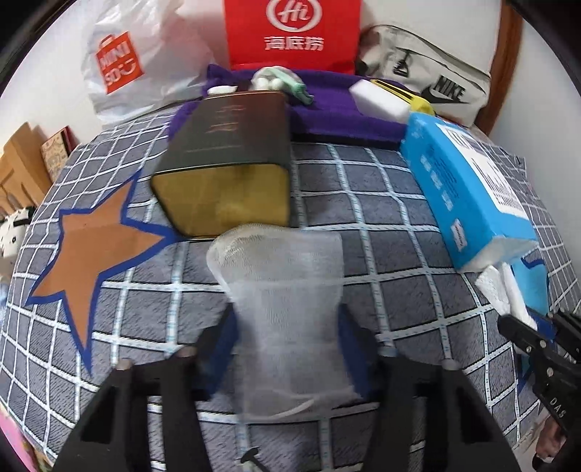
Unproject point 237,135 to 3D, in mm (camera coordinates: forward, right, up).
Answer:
(110, -28, 65)

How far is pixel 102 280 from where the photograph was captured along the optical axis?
0.413 feet

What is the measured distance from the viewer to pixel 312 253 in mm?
132

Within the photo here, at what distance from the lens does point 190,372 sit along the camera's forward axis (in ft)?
0.214

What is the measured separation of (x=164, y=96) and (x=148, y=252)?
0.966 feet

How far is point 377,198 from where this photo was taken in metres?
0.173

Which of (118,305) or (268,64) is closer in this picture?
(118,305)

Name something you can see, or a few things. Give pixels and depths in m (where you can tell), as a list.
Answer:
- purple towel (327, 109)
- mesh bag (283, 291)
- orange star (94, 247): 0.140 m
- grey checked bedcover (381, 203): 0.169 m
- dark tin box (229, 174): 0.103 m
- white plastic bag (138, 62)

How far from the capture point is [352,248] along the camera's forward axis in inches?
5.74

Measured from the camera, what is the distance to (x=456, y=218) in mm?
132

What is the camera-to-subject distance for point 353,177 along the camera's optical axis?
18.5cm

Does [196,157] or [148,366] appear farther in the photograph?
[196,157]

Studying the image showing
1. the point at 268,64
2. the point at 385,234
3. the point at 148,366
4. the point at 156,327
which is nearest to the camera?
the point at 148,366

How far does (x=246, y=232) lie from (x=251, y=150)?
4.9 centimetres

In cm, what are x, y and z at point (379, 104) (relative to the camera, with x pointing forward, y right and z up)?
(20.0, 10.7, 17.1)

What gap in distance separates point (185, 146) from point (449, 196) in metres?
0.190

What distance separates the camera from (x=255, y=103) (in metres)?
0.138
